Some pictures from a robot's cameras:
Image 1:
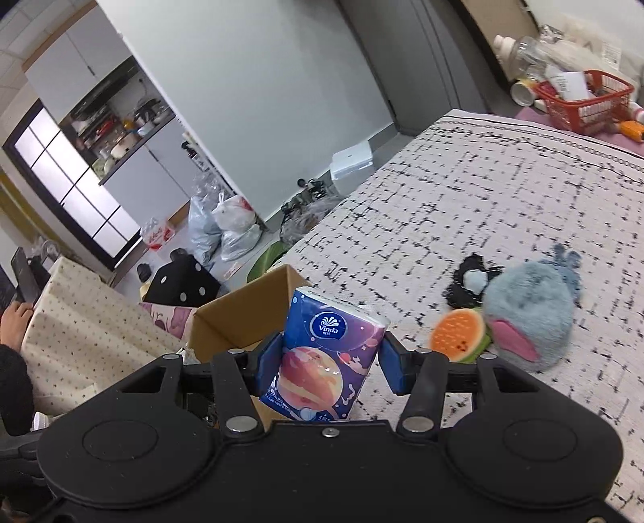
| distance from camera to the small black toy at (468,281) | 29 centimeters |
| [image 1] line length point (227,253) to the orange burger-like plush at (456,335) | 134 centimeters |
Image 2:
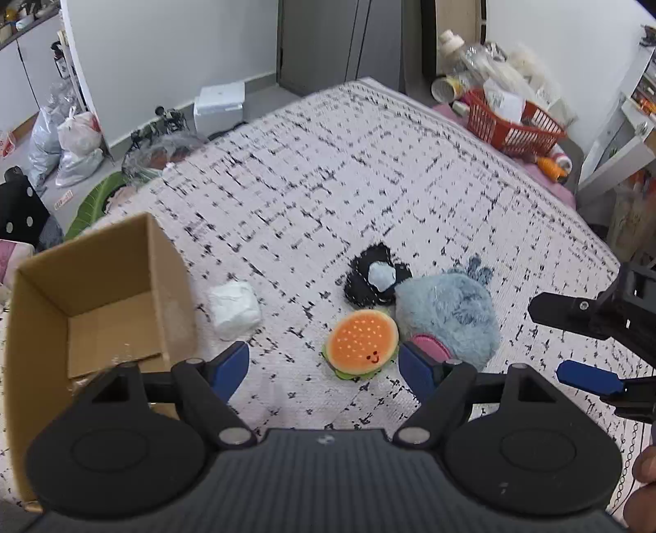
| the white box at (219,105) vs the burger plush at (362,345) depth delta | 75 centimeters |
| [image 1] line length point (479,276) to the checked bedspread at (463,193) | 15 centimeters |
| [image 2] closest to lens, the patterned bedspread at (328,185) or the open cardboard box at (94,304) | the open cardboard box |
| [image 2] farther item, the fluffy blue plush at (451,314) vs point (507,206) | point (507,206) |
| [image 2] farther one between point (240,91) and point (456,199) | point (240,91) |
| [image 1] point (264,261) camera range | 131 centimeters |
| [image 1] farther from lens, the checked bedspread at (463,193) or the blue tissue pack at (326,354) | the checked bedspread |
